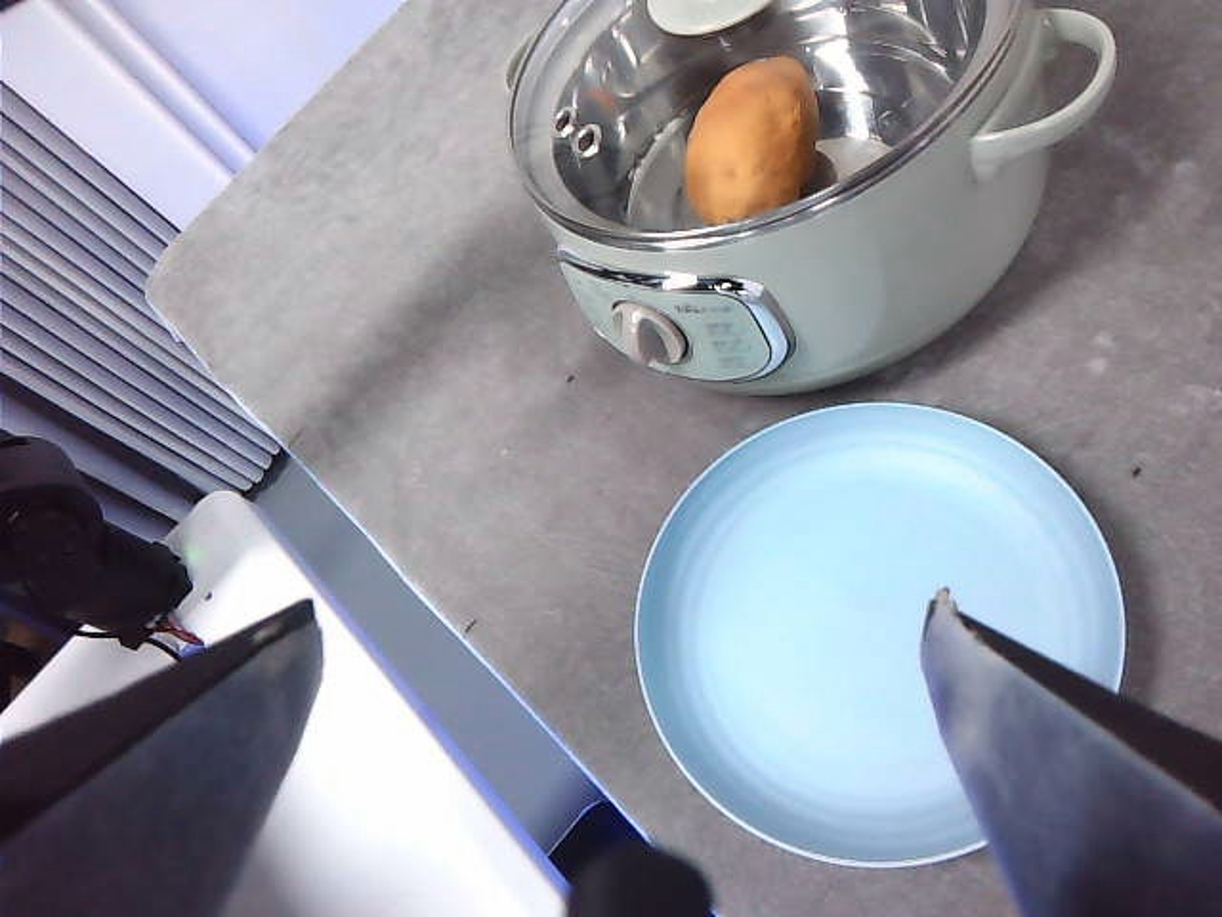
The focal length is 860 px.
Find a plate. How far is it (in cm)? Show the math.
Pixel: (877, 631)
Edge pixels: (716, 807), (1024, 447)
Apparent span = sqrt((1024 - 716)^2 + (807 - 447)^2) = 474 px
Actual span: about 20.0 cm
Depth = focal length * actual span / apparent span = 860 * 20.0 / 474 = 36.3 cm
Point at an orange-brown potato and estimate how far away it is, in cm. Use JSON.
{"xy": [749, 138], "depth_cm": 41.1}
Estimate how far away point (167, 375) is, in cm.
155.5
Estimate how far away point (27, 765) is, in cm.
8.0
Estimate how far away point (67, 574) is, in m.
0.50
